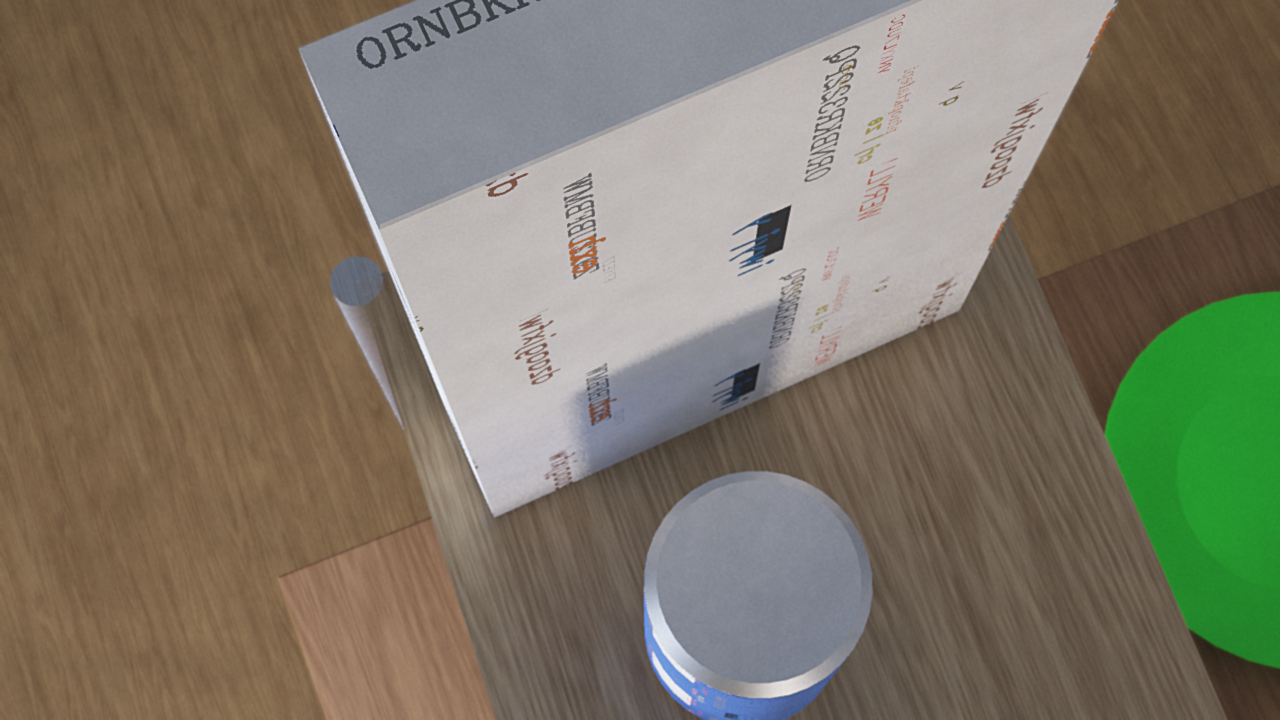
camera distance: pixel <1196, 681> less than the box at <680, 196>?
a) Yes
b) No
b
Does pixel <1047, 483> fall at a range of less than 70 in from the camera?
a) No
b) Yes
b
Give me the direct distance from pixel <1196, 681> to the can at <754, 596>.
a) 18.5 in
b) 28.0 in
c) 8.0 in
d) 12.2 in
c
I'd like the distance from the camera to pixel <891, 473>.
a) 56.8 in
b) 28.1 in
b
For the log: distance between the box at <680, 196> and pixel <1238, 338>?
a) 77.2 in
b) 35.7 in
b
